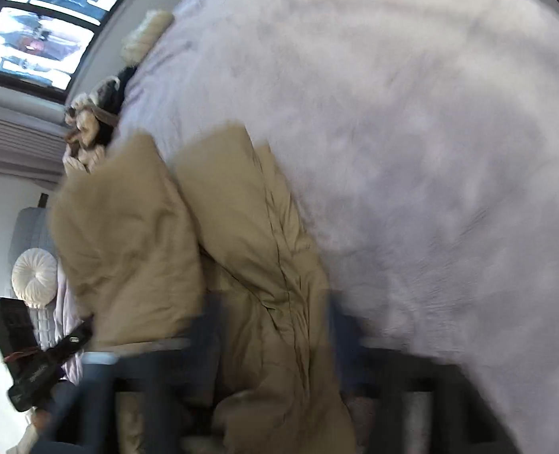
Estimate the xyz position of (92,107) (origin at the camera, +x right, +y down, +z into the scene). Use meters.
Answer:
(-0.662, -0.435, 0.615)

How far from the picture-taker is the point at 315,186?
171 mm

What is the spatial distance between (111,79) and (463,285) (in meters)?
1.25

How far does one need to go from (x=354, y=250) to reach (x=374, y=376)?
9.0 centimetres

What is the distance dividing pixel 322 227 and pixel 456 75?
147 mm

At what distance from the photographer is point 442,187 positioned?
4.53 inches

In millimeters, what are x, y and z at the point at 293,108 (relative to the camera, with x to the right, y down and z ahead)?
(12, -102, 196)

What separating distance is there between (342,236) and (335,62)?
14.9 centimetres

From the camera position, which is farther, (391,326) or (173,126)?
(173,126)

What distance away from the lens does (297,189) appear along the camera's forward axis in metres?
0.18

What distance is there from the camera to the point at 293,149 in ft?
0.62

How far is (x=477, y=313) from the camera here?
9.0cm

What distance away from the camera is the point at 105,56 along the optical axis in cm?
104.4

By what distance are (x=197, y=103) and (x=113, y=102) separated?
665 millimetres

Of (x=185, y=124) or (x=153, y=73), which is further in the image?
(x=153, y=73)

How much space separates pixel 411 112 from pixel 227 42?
0.34m

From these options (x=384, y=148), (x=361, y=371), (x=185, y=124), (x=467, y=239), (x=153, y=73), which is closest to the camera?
(x=361, y=371)

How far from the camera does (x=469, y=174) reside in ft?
0.34

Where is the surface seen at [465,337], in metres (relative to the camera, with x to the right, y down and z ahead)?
(0.097, 0.056, 0.091)

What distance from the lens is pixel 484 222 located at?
9.6 cm

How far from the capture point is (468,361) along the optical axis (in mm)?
86

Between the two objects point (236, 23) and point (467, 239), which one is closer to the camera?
point (467, 239)

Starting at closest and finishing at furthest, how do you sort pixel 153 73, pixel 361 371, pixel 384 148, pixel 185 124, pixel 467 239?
pixel 361 371, pixel 467 239, pixel 384 148, pixel 185 124, pixel 153 73
